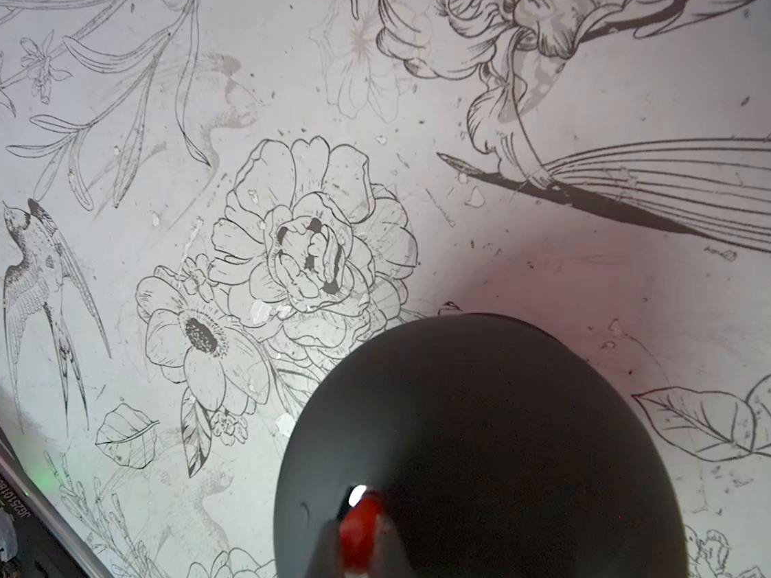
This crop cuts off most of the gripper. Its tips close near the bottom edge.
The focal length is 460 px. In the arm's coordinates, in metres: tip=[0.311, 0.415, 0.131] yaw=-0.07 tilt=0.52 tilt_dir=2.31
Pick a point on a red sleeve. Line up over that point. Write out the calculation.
Red sleeve: at (360, 544)
Spot straight below the gripper: (374, 519)
Gap right in the picture ≈ 0.002 m
Gap up in the picture ≈ 0.004 m
Picture right, in the arm's axes = (cos(yaw), sin(yaw)) = (cos(-0.07), sin(-0.07)) = (0.998, -0.070)
Picture up, in the arm's axes = (-sin(yaw), cos(yaw)) = (0.070, 0.998)
Move = gap right × picture right + gap up × picture up = 0.002 × (0.998, -0.070) + 0.004 × (0.070, 0.998) = (0.002, 0.004) m
Target = tip + move = (0.311, 0.415) + (0.002, 0.004) = (0.313, 0.419) m
Length of the move = √(0.002² + 0.004²) = 0.004 m
Lined up to begin with (within 0.02 m)? 0.004 < 0.02, so yes
